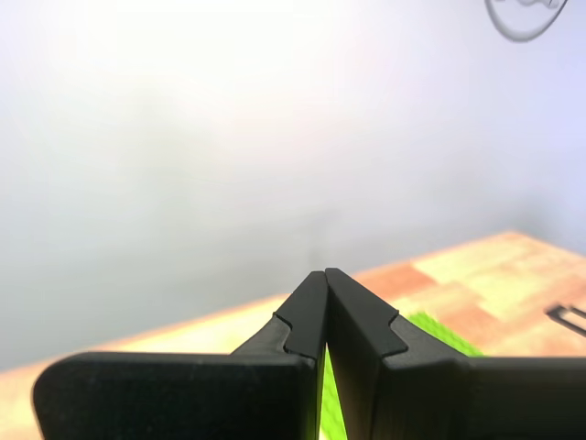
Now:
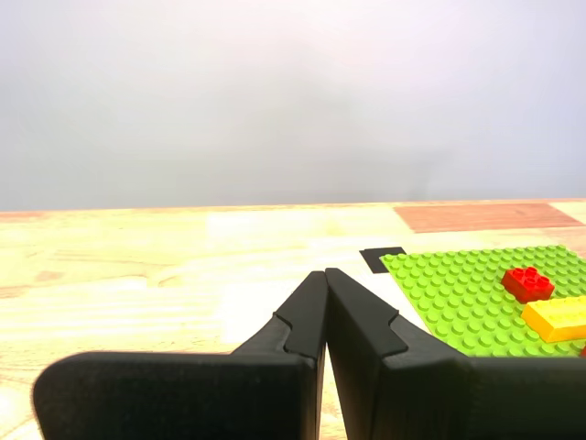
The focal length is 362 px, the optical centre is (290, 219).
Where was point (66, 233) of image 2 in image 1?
out of view
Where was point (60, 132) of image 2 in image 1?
out of view
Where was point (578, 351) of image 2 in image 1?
hidden
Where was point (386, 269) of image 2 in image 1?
hidden
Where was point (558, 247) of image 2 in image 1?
[418, 313]
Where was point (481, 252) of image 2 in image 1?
hidden
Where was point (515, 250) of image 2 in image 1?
hidden
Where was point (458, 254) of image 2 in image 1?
hidden
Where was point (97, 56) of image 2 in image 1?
out of view
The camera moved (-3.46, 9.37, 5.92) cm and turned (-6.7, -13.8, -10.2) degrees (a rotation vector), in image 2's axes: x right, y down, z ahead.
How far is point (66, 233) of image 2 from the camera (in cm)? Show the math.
Same point in image 1: out of view, so can't triangulate
Estimated depth: about 41.5 cm
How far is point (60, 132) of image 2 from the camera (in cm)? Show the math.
Same point in image 1: out of view, so can't triangulate
Estimated depth: about 64.3 cm
